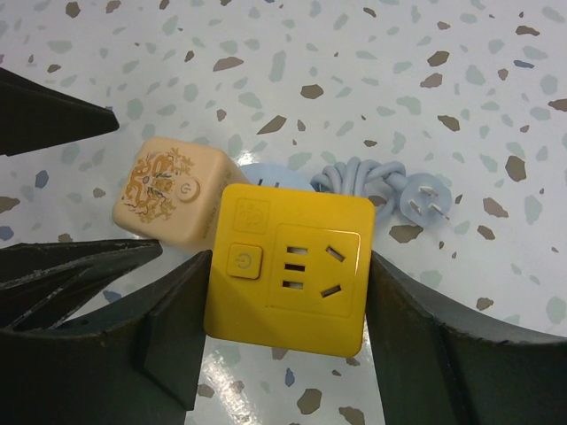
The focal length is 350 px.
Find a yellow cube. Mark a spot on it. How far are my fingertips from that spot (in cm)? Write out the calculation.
Where the fingertips would meet: at (287, 259), depth ≈ 14.9 cm
Yellow cube: at (288, 283), depth ≈ 12.7 cm
Ahead = object depth - fingertip depth = 12.7 - 14.9 = -2.2 cm
Right of the fingertips ≈ 0.1 cm
Down from the fingertips ≈ 0.6 cm
Total distance = √(ahead² + right² + down²) = √((-2.2)² + 0.1² + 0.6²) = 2.3 cm
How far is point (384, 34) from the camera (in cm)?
30.5
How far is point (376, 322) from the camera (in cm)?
12.1
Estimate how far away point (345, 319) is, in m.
0.124
